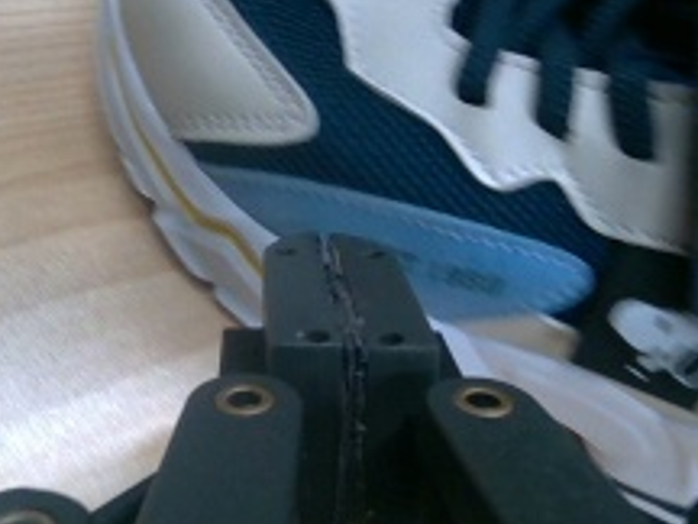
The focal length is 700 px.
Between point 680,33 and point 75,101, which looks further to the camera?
point 75,101

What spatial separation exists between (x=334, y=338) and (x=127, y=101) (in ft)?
0.254

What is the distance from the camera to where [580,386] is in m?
0.125

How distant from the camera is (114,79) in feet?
0.444

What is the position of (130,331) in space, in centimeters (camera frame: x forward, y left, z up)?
(13.4, 4.3, -1.4)

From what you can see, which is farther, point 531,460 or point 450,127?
point 450,127

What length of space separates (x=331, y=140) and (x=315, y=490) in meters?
0.059

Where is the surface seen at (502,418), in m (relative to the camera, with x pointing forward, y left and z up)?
(0.074, -0.016, -0.016)

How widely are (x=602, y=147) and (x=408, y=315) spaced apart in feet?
0.159

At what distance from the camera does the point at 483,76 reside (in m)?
0.119

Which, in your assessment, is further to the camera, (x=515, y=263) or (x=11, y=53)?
(x=11, y=53)

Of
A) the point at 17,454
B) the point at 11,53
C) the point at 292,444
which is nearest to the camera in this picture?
the point at 292,444

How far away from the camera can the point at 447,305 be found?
0.124 meters

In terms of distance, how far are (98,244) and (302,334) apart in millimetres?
73

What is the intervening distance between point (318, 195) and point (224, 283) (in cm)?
3.3

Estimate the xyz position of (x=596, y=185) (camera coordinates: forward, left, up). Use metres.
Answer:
(0.116, -0.039, 0.012)

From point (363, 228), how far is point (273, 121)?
0.078 feet

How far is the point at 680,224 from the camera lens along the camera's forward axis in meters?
0.111

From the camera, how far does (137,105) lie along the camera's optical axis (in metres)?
0.132

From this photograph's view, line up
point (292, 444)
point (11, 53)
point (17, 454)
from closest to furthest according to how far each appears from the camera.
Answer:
point (292, 444) → point (17, 454) → point (11, 53)

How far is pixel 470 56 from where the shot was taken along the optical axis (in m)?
0.120

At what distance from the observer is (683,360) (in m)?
0.115

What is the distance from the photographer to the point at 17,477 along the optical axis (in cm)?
11.3
